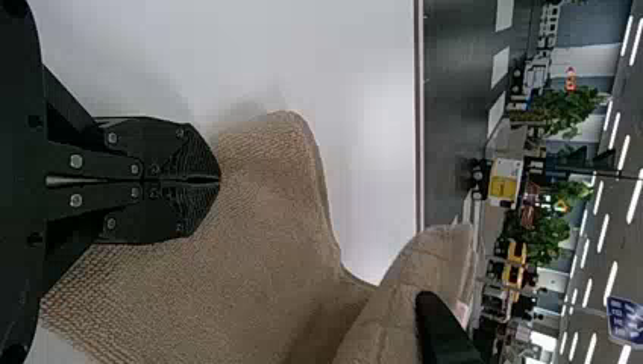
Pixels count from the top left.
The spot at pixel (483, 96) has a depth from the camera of 4191 millimetres.
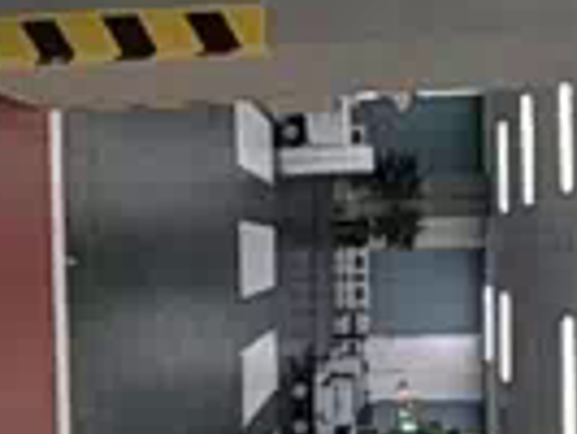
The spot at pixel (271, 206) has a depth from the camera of 8567 millimetres.
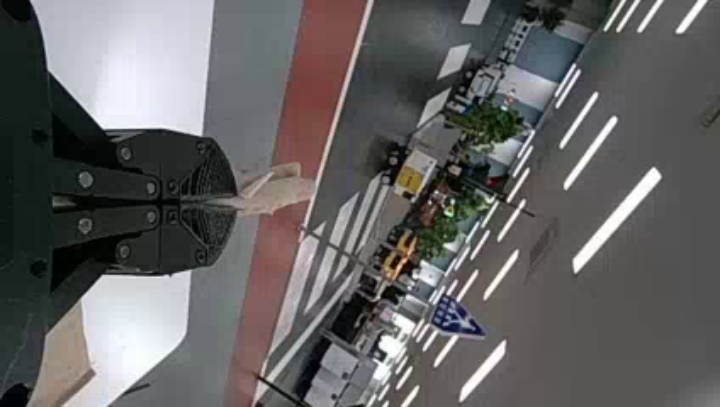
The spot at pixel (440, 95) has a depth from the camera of 7349 millimetres.
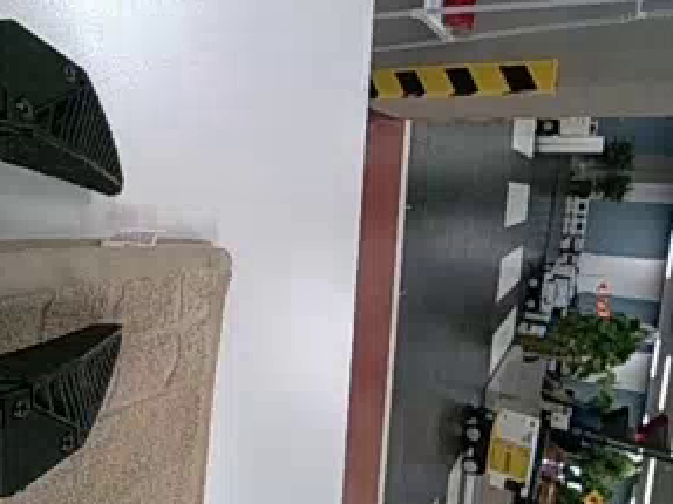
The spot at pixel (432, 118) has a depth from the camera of 2543 millimetres.
